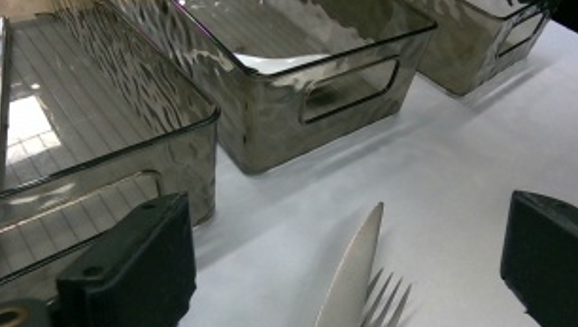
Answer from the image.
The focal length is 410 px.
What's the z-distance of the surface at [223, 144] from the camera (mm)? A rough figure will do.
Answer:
Approx. 273 mm
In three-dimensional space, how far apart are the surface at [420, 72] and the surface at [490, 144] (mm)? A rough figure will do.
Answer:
Approx. 99 mm
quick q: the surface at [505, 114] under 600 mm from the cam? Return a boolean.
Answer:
True
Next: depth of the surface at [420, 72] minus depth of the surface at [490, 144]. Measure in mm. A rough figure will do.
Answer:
Approx. 59 mm
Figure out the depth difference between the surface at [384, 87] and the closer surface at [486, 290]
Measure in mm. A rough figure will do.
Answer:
Approx. 80 mm
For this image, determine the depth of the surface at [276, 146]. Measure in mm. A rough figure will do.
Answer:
Approx. 257 mm
